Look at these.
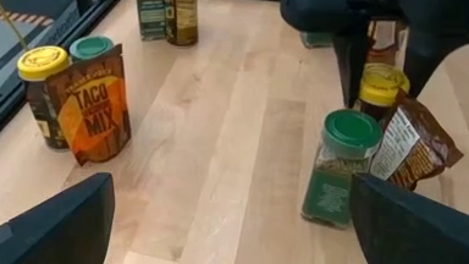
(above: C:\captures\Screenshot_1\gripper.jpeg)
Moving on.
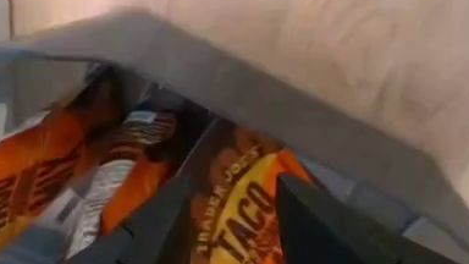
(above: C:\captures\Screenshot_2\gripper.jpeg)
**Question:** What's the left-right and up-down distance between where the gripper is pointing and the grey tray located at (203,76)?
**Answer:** Left 0.7 cm, up 2.5 cm

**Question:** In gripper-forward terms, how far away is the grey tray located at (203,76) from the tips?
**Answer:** 4.1 cm

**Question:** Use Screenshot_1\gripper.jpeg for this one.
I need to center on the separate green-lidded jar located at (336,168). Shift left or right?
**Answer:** Right

